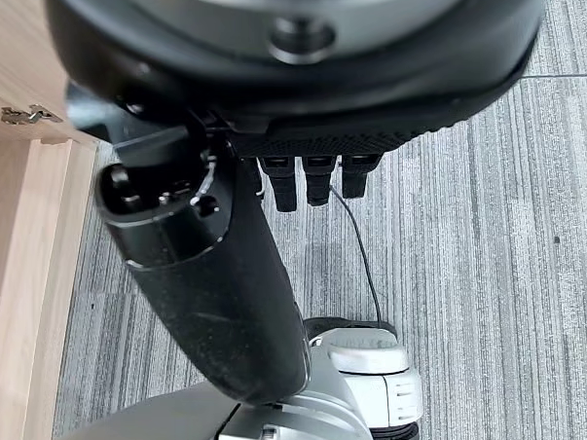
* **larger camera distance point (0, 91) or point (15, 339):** Point (15, 339).
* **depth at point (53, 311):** 49 cm.
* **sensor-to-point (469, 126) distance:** 60 cm.
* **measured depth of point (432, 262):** 55 cm.
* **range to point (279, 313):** 9 cm.
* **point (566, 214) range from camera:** 54 cm.
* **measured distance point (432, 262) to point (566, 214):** 25 cm.
